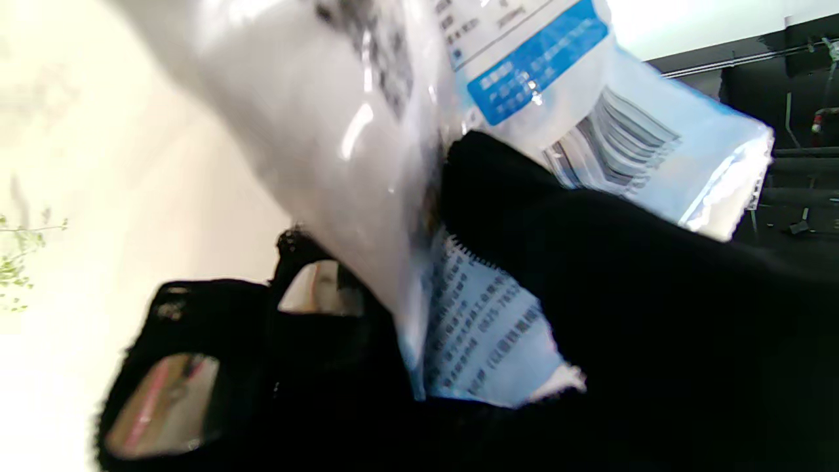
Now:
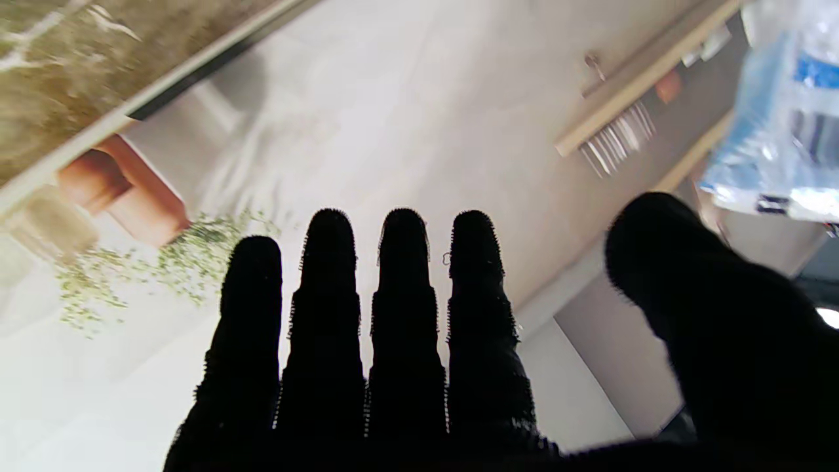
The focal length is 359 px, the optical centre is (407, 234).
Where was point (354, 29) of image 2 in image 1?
out of view
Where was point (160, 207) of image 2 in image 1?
out of view
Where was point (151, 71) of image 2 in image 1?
out of view
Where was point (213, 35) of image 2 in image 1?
out of view
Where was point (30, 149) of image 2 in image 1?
out of view
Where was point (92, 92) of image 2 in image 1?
out of view
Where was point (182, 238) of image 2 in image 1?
out of view
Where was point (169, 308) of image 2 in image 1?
out of view
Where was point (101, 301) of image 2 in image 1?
out of view
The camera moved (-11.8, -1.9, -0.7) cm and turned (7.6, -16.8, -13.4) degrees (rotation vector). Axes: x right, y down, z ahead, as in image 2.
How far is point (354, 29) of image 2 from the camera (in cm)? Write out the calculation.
Match in image 1: out of view, so can't triangulate
Depth: about 57.2 cm
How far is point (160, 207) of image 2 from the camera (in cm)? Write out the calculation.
Match in image 1: out of view, so can't triangulate
Depth: about 52.5 cm
